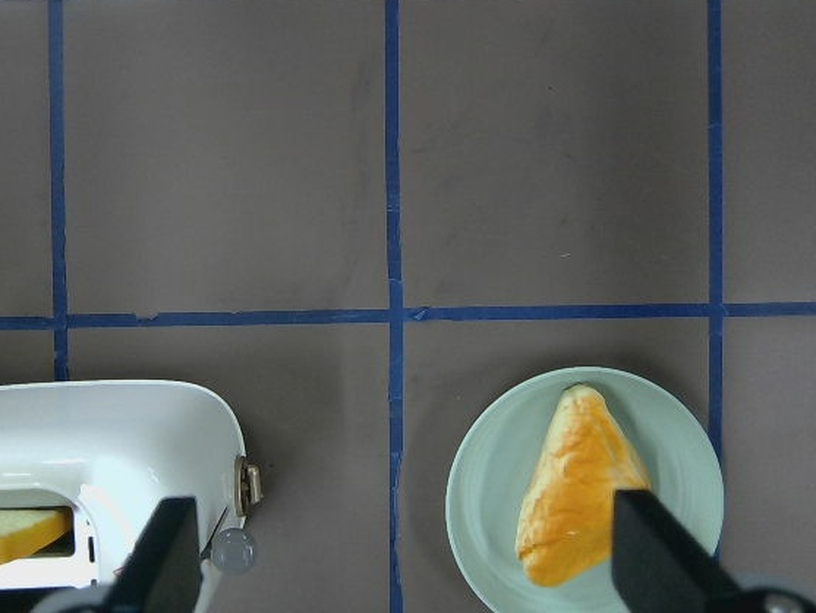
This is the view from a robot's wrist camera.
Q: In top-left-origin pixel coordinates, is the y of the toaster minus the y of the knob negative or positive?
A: negative
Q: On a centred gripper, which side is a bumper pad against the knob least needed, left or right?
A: right
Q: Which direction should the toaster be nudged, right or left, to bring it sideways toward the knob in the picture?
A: right
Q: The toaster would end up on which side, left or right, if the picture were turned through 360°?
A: left
